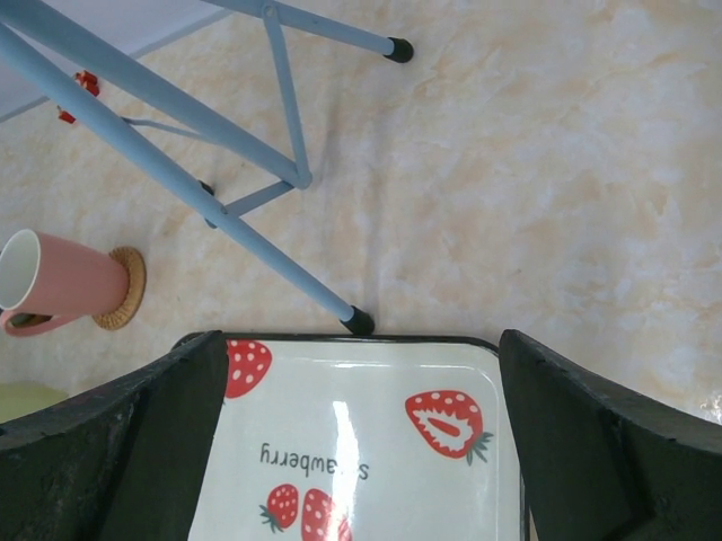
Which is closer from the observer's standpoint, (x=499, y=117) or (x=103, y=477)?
(x=103, y=477)

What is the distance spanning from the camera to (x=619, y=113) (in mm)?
333

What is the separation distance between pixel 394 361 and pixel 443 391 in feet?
0.150

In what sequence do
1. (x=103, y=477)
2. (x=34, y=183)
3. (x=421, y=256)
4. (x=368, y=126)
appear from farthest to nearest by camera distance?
(x=34, y=183) → (x=368, y=126) → (x=421, y=256) → (x=103, y=477)

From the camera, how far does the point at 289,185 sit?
42.8cm

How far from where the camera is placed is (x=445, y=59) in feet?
1.365

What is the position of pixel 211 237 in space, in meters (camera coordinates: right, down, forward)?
(-0.157, -0.035, 0.519)

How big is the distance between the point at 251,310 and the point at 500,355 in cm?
35.4

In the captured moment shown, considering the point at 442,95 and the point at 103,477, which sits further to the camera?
the point at 442,95

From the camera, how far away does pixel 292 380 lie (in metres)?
0.424

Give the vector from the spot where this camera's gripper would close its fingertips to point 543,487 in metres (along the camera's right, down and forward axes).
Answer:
(0.042, 0.029, -0.038)

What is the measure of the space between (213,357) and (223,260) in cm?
38.4

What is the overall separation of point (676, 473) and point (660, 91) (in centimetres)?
33.9

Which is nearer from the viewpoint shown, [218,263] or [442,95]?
[442,95]

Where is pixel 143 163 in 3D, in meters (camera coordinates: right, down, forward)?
(-0.118, -0.058, 0.268)

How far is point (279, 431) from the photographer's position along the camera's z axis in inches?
16.56

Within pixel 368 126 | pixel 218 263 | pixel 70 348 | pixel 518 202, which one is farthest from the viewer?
pixel 70 348

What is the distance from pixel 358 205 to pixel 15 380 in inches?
21.56

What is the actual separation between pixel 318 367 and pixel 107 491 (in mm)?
337

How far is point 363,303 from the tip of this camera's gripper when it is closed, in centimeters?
25.8

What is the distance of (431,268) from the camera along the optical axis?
382 millimetres

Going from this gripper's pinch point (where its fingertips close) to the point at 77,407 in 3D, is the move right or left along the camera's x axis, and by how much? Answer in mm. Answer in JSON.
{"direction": "left", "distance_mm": 51}

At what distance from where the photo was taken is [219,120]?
0.347 m

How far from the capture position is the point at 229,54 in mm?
568

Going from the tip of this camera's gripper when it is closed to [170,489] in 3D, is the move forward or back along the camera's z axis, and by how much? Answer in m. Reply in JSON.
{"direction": "back", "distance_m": 0.044}

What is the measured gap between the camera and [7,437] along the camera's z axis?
70mm

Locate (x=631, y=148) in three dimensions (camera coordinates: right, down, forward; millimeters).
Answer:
(184, -83, 325)
